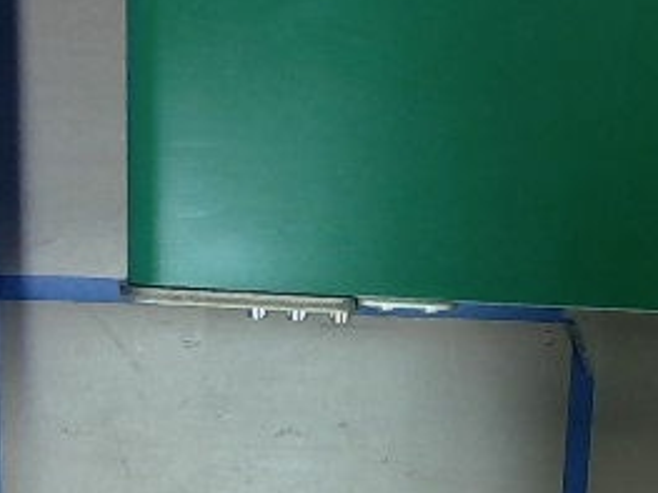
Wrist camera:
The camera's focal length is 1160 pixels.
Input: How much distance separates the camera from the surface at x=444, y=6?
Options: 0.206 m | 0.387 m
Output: 0.387 m
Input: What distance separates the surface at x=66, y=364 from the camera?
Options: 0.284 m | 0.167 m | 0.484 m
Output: 0.484 m
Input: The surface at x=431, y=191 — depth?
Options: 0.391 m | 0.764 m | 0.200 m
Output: 0.391 m
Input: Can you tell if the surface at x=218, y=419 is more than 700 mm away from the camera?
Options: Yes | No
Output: No
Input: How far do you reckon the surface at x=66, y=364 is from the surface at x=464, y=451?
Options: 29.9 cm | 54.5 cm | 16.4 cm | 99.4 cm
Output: 16.4 cm
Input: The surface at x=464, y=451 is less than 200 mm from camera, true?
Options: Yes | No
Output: No
